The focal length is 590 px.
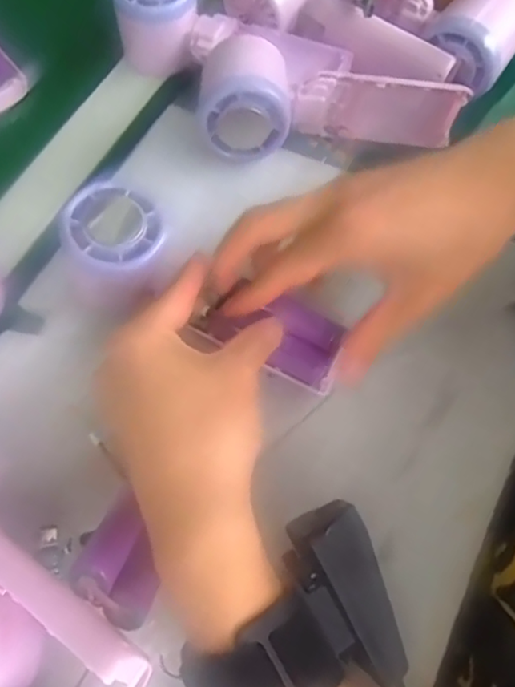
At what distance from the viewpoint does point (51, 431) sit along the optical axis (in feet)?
1.029

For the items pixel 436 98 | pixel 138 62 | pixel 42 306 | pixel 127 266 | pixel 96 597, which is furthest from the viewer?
pixel 138 62

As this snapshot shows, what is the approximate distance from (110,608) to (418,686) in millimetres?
140

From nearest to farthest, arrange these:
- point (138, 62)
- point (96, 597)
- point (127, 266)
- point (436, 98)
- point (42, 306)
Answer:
point (96, 597) < point (127, 266) < point (42, 306) < point (436, 98) < point (138, 62)

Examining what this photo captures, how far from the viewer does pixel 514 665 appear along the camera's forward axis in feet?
1.222

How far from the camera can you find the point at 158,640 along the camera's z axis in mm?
265

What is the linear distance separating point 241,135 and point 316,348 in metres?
0.146

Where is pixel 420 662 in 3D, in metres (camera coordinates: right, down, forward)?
(0.072, 0.144, 0.272)

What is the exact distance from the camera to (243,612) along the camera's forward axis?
210 mm

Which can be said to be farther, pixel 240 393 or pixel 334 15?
pixel 334 15

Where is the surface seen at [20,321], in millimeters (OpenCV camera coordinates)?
(-139, -13, 336)

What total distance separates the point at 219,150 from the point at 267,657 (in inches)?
11.30

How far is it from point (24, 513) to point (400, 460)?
194 mm

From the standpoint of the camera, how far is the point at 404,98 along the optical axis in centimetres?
37.4

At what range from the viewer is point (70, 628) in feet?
0.693

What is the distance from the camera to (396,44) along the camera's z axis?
0.392 meters

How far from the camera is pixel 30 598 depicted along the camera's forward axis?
8.46 inches

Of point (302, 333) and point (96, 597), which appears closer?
point (96, 597)

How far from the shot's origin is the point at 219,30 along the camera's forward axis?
40.7cm

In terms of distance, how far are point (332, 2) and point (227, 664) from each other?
1.271 feet

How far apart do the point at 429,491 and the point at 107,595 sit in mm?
167

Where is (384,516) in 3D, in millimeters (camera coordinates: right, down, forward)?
(63, 87, 303)

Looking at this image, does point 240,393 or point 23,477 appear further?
point 23,477
